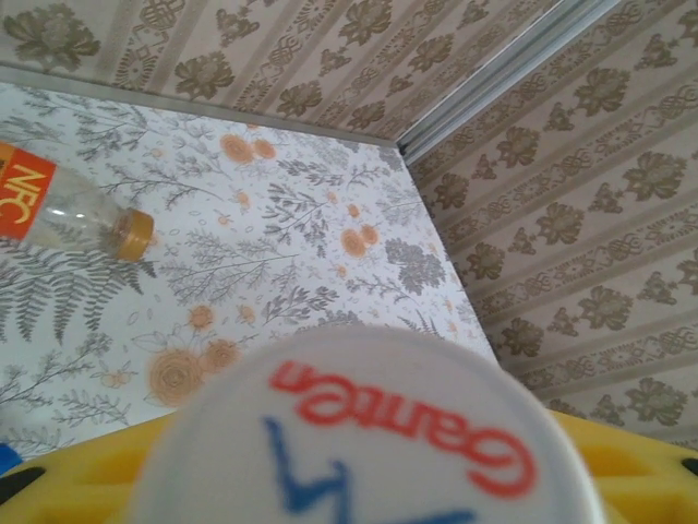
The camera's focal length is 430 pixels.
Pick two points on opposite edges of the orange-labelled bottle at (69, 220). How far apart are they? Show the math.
Real size ≈ 5.4 cm
Opposite edges: (64, 250), (79, 174)
Size in the image = √((79 − 64)² + (250 − 174)²) = 77 px
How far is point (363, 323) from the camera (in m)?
0.498
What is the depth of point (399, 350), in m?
0.069
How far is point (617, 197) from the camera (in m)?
0.592
